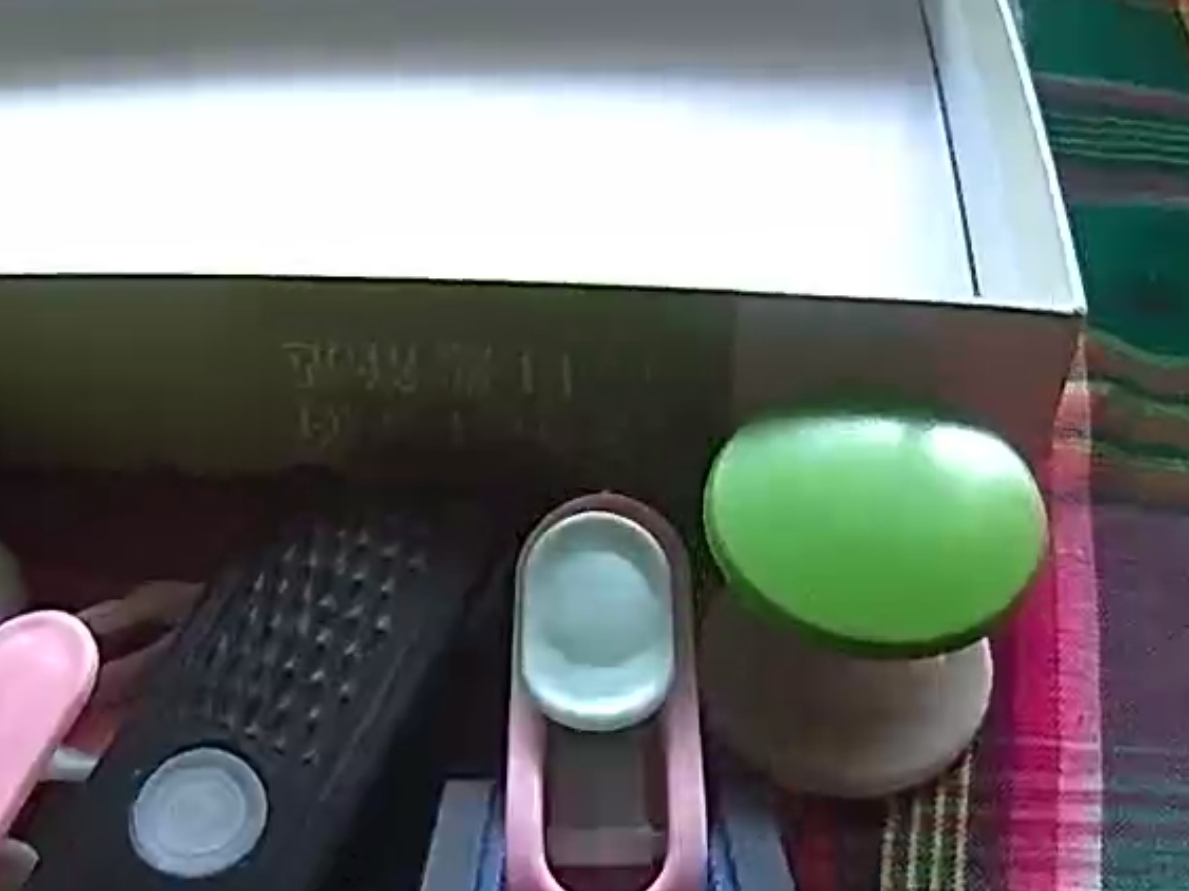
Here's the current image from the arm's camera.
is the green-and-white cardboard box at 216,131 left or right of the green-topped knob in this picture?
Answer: Left.
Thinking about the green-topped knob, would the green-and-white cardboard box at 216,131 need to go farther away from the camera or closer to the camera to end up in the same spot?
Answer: Closer.
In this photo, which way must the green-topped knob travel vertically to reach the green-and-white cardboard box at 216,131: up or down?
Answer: Up.
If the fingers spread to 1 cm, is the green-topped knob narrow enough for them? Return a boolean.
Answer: False
